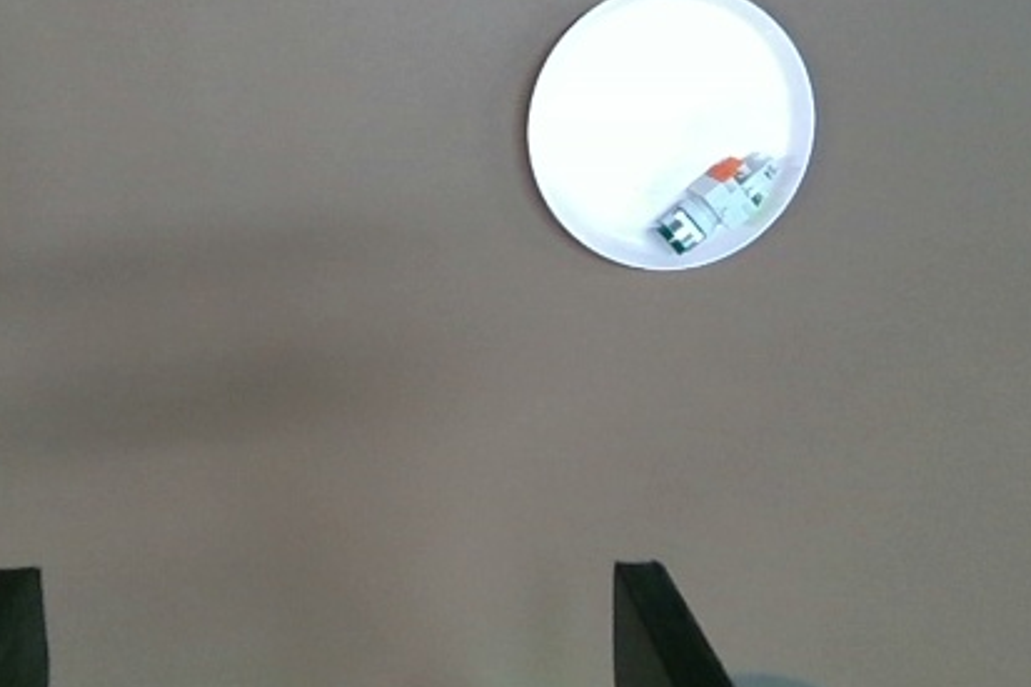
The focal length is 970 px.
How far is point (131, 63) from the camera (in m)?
0.624
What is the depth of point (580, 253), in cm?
64.7
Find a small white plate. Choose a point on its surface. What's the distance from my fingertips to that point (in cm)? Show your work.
Where the fingertips would meet: at (328, 583), depth ≈ 16.4 cm
Small white plate: at (672, 78), depth ≈ 62.4 cm
Forward = object depth − fingertip depth = 62.4 − 16.4 = 46.0 cm
Right of the fingertips ≈ 19.2 cm
Down from the fingertips ≈ -15.8 cm
Distance = √(forward² + right² + down²) = √(46.0² + 19.2² + (-15.8)²) = 52.3 cm
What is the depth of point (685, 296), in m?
0.654
